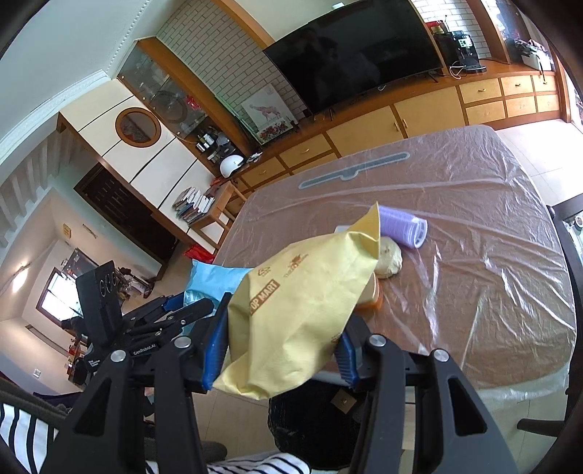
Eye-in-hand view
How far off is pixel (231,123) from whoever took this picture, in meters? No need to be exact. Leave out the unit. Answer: 2.0
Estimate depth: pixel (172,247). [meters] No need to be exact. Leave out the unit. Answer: 3.4
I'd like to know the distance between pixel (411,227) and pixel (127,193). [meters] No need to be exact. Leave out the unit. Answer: 4.0
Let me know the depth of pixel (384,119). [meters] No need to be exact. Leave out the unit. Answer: 1.4
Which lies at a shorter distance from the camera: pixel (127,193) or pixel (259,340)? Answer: pixel (259,340)
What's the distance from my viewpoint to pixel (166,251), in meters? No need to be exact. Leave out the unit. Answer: 3.3
